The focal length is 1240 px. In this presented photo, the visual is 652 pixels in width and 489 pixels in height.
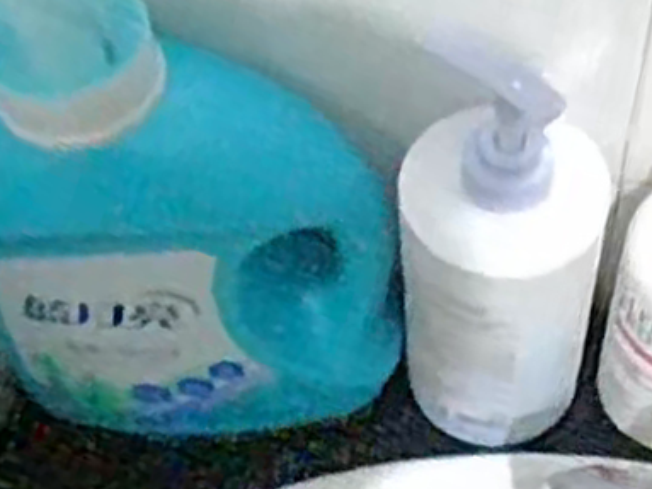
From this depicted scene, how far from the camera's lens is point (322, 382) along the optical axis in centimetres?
58.5

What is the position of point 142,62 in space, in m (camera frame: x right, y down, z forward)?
(-0.064, -0.064, 0.440)

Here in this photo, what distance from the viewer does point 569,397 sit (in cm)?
58.6

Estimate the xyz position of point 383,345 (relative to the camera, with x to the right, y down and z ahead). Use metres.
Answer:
(0.027, 0.047, 0.578)

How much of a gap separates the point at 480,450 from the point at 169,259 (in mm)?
179

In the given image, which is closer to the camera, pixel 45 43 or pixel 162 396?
pixel 45 43

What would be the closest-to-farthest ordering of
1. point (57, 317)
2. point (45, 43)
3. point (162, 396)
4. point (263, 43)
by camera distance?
point (45, 43) < point (263, 43) < point (57, 317) < point (162, 396)

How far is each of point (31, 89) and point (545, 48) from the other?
203mm

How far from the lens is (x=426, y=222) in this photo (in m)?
0.472

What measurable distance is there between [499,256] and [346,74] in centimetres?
9.6

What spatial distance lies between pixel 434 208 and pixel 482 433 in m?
0.151

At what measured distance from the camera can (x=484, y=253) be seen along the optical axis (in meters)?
0.462

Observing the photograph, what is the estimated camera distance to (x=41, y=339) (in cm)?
54.9

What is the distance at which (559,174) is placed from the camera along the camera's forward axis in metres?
0.474

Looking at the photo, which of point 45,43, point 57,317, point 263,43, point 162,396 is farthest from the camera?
point 162,396

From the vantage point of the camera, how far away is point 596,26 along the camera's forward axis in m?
0.499

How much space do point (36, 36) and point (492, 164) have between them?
16.8 centimetres

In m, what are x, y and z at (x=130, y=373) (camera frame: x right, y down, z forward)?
(-0.086, 0.057, 0.565)

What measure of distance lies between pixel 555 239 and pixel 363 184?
9.0 centimetres

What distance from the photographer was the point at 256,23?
47.1cm

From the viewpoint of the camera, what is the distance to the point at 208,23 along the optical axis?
1.525 feet

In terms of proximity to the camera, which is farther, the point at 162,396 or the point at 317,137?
the point at 162,396

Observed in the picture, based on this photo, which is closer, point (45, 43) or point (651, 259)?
point (45, 43)
